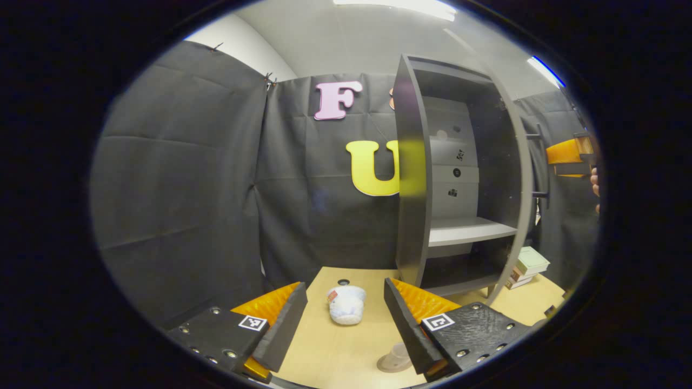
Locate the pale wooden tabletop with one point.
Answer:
[335, 356]

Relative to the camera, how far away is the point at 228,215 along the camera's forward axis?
679 millimetres

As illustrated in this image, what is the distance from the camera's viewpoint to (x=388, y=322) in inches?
16.87

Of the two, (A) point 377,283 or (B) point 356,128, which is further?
(B) point 356,128

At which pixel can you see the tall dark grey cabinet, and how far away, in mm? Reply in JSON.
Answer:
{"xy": [459, 173], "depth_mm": 644}

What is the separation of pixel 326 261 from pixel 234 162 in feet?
2.543

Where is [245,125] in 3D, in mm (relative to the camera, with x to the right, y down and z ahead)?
(-581, -477, 799)

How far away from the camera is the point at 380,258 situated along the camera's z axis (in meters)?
0.850

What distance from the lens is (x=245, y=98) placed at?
773 millimetres

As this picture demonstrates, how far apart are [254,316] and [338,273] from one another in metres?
0.821

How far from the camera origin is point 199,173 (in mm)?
552

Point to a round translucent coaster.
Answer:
(394, 359)

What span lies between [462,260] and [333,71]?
10.687 ft

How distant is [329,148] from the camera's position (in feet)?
2.903

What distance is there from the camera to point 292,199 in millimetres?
876

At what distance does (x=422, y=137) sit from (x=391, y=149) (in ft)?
1.602

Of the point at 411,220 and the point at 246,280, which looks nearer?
the point at 411,220

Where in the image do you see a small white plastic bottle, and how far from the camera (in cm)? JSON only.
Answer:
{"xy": [346, 304], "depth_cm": 45.3}

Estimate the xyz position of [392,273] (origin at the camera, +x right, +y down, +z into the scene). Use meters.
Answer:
(0.235, 0.440, 0.781)

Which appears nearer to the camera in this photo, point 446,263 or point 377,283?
point 446,263

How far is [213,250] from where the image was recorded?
57.3 centimetres
